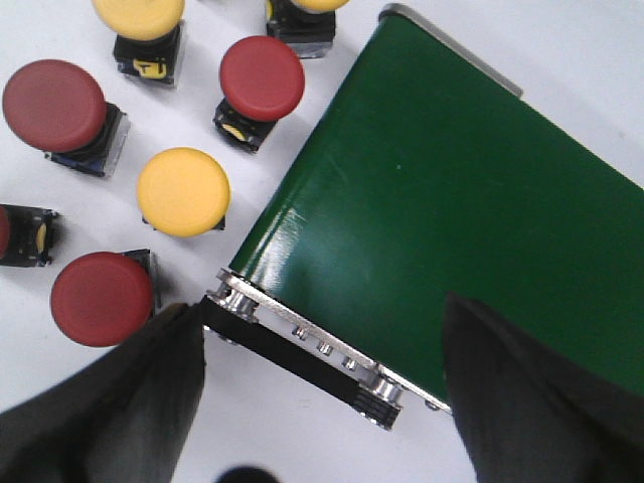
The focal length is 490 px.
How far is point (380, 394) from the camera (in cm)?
25.3
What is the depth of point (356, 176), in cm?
23.3
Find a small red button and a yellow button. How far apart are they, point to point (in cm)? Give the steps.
Small red button: pixel (102, 294), depth ~ 20.1 cm
Yellow button: pixel (184, 188), depth ~ 21.1 cm
Gap across the image ~ 5.3 cm
Depth gap = 21.1 - 20.1 = 1.0 cm
Distance = sqrt(gap across the image**2 + depth gap**2) = sqrt(5.3**2 + 1.0**2) = 5.4 cm
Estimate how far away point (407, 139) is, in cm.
24.0
